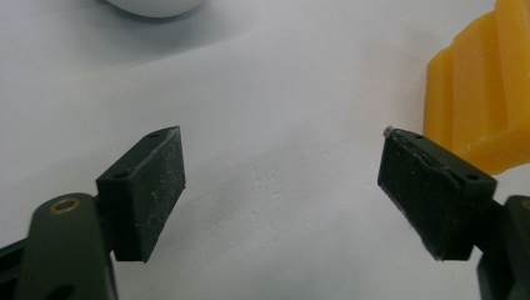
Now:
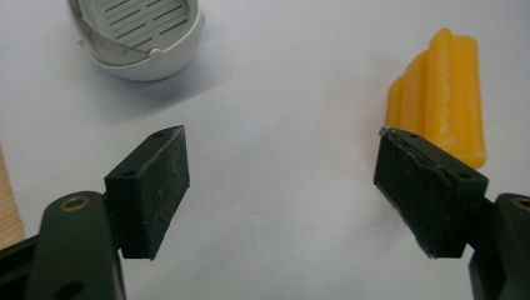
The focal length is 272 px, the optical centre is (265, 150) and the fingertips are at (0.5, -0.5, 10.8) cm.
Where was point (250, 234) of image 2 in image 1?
[270, 218]
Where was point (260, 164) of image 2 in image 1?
[283, 133]
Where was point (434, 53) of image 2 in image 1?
[505, 14]
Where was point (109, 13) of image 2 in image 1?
out of view
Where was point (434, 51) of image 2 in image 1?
[505, 13]
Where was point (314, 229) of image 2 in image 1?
[349, 217]
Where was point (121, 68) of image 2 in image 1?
out of view
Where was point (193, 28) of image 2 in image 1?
out of view
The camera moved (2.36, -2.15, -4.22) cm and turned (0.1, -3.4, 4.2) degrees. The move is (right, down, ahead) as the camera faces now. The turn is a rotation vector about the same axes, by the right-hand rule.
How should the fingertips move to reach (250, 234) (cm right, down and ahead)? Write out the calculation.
In image 1: (270, 218)
Lens distortion: small
With the camera's turn undone = (270, 218) rotated by (-0.1, 3.4, -4.2) degrees = (291, 218)
Disparity in x = 291 − 250 = 41 px
Pixels from centre = 291 − 265 = 26 px
Depth = (focal length × move right − pixels from centre × move ahead) / disparity = (272 × 2.36 − 26 × (-4.22)) / 41 = (641.92 − (-109.72)) / 41 = 751.64 / 41 = 18.3 cm
Right of the camera = (x − centre x) × depth / focal length = (250 − 265) × 18.3 / 272 = -1.0 cm
Down from the camera = (y − centre y) × depth / focal length = (234 − 150) × 18.3 / 272 = 5.7 cm
Offset = (right, down, depth) − fingertips = (-1.0, 5.7, 18.3) − (0.5, -0.5, 10.8) = (-1.5, 6.2, 7.5) cm
Between the fingers? no
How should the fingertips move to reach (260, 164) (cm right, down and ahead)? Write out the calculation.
In image 1: (283, 133)
Lens distortion: small
With the camera's turn undone = (283, 133) rotated by (-0.1, 3.4, -4.2) degrees = (298, 132)
Disparity in x = 298 − 260 = 38 px
Pixels from centre = 298 − 265 = 33 px
Depth = (focal length × move right − pixels from centre × move ahead) / disparity = (272 × 2.36 − 33 × (-4.22)) / 38 = (641.92 − (-139.26)) / 38 = 781.18 / 38 = 20.6 cm
Right of the camera = (x − centre x) × depth / focal length = (260 − 265) × 20.6 / 272 = -0.4 cm
Down from the camera = (y − centre y) × depth / focal length = (164 − 150) × 20.6 / 272 = 1.1 cm
Offset = (right, down, depth) − fingertips = (-0.4, 1.1, 20.6) − (0.5, -0.5, 10.8) = (-0.9, 1.6, 9.8) cm
Between the fingers? no
